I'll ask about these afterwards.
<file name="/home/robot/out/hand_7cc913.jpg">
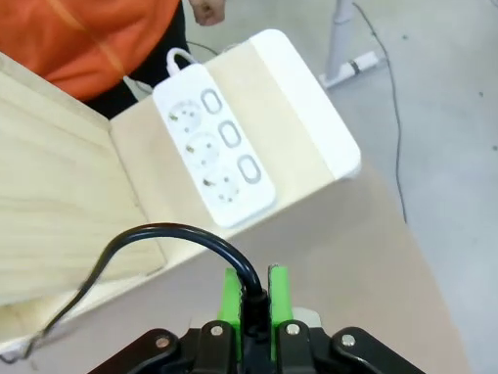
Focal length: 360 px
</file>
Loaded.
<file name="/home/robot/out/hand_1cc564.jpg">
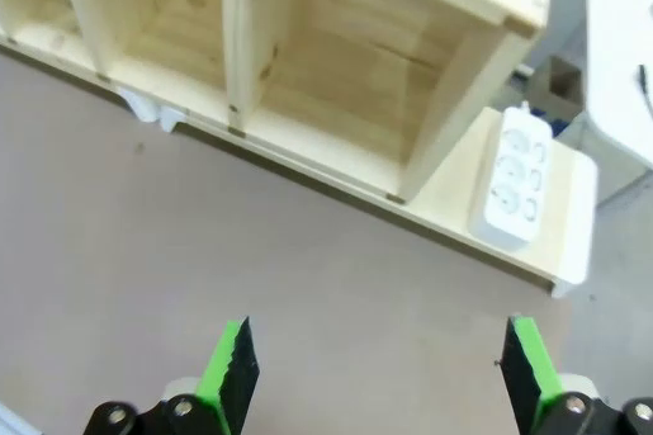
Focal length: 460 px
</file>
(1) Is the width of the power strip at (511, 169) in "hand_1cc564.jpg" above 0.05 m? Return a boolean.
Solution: True
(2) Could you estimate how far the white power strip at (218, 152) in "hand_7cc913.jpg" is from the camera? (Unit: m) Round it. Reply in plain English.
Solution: About 0.36 m from the camera.
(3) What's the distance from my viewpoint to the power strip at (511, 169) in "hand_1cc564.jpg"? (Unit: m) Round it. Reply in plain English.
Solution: It's about 0.52 m away.
